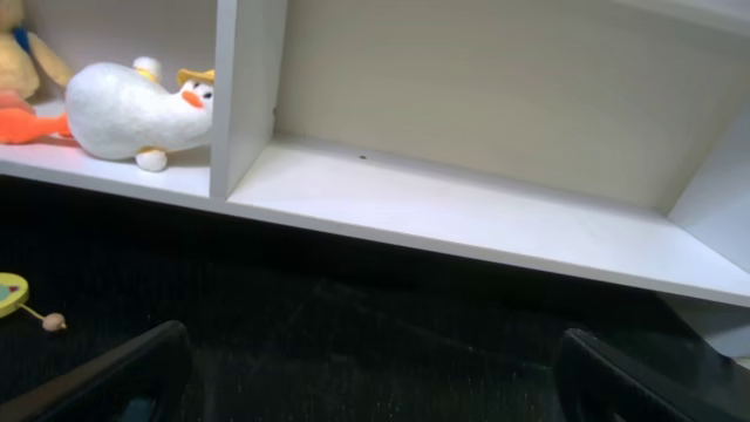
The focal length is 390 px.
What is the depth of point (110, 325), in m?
0.289
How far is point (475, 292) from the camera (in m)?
0.419
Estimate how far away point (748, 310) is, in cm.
39.5
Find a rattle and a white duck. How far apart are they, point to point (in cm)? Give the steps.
Rattle: pixel (18, 292), depth: about 27.4 cm
White duck: pixel (129, 111), depth: about 28.9 cm
Difference in the image plane: about 15.1 cm
Depth difference = 28.9 - 27.4 = 1.5 cm
Total distance = sqrt(difference in the image plane^2 + depth difference^2) = sqrt(15.1^2 + 1.5^2) = 15.2 cm
